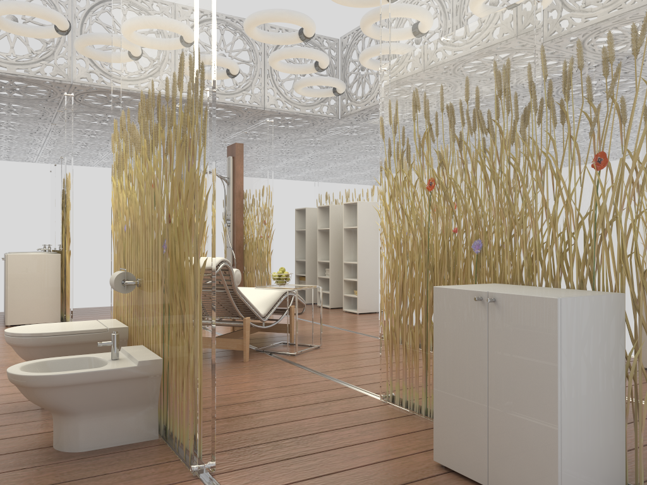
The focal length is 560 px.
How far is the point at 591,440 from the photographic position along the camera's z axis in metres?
1.86

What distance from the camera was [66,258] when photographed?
20.9ft

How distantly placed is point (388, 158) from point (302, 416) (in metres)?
1.48

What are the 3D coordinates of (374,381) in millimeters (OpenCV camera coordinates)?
(334, 916, 3682)

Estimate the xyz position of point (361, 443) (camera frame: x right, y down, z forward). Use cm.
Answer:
(17, 91, 254)

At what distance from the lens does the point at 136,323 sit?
3.03m

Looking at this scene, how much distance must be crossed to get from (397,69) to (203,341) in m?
1.82

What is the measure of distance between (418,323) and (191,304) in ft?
4.17

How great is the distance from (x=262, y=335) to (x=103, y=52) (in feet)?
12.1

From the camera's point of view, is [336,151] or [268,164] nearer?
[268,164]

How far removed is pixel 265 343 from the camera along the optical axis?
5133mm

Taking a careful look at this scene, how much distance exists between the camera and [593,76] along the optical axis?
81.7 inches

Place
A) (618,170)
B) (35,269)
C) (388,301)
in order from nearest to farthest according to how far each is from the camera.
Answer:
(618,170)
(388,301)
(35,269)

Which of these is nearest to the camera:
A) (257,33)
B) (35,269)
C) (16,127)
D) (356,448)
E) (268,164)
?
(356,448)

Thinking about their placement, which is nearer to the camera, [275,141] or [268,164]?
[268,164]

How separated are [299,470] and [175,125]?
151cm

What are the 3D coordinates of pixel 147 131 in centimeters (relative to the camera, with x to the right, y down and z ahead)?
(-89, -56, 283)

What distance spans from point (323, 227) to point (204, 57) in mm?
5996

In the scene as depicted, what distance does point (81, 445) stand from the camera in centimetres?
243

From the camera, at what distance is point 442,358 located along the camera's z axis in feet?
7.35

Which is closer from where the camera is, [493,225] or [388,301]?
[493,225]

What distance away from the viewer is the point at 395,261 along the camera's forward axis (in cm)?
310

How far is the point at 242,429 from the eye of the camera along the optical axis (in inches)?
107
